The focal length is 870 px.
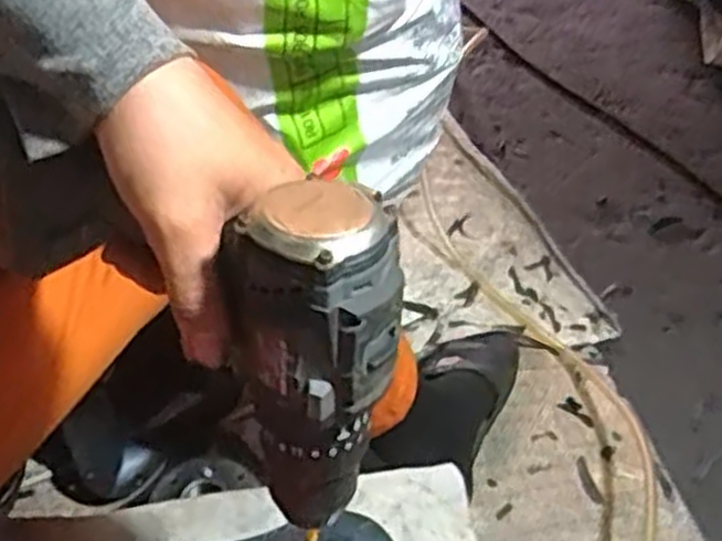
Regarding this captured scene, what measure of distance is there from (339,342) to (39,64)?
0.501 feet

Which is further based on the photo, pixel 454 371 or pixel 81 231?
pixel 454 371

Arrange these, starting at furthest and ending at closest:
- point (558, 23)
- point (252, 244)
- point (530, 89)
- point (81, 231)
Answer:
point (558, 23) > point (530, 89) > point (81, 231) > point (252, 244)

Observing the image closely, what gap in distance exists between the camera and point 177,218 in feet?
1.037

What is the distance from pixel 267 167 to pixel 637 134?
3.512 feet

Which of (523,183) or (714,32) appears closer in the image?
(523,183)

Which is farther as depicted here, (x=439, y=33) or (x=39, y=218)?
(x=439, y=33)

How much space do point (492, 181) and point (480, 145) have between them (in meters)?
0.097

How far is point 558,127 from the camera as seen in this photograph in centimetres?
127.6

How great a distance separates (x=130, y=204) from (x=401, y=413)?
44.0 cm

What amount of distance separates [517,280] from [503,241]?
0.064 metres

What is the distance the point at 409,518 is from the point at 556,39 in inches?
40.36

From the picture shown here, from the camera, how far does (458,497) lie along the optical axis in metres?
0.567

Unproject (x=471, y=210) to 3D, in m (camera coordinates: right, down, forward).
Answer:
(0.146, -0.080, 1.142)

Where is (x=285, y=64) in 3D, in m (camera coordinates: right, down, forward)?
(-0.062, -0.170, 0.711)

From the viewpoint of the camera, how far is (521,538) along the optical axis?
2.680 ft

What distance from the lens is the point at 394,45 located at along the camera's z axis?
2.475ft

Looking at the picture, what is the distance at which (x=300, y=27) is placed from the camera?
2.158 ft

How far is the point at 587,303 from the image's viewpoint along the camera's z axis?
1026mm

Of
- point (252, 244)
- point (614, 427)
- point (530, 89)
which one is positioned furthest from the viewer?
point (530, 89)

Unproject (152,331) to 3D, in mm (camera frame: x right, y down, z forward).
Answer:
(-205, 59, 870)

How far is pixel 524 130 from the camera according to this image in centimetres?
127.2

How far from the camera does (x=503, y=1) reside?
61.41 inches
